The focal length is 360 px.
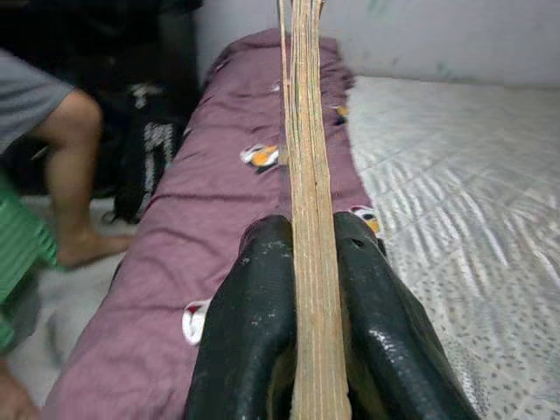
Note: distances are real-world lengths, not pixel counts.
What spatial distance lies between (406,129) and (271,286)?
3.491ft

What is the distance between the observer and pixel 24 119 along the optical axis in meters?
0.798

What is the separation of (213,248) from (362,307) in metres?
0.545

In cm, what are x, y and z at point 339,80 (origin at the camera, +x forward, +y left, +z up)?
(121.3, -19.6, 44.0)

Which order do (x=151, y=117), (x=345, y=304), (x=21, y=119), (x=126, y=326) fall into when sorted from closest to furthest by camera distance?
(x=345, y=304) → (x=126, y=326) → (x=21, y=119) → (x=151, y=117)

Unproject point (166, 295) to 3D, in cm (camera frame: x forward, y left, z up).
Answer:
(51.4, 16.5, -12.4)

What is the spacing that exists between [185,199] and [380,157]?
488 millimetres

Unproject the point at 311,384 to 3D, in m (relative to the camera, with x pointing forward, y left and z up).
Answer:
(0.061, -0.005, -0.030)

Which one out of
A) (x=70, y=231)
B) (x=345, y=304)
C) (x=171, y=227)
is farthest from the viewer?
(x=70, y=231)

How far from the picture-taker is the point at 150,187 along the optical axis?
47.52 inches

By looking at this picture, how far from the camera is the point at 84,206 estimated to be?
94.7 cm

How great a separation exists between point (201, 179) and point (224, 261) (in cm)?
25.0

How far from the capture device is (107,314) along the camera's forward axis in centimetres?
49.8

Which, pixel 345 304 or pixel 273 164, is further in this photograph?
pixel 273 164

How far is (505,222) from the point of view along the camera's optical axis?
70.9cm

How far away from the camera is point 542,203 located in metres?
0.769

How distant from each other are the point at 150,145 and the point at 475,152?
0.983 metres

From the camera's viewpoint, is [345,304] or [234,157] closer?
[345,304]

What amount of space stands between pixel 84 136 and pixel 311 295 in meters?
0.963

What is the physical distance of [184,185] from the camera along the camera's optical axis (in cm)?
73.4

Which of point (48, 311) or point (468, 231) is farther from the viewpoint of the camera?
point (48, 311)

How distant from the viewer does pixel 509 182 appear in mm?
831

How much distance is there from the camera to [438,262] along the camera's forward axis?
2.018ft
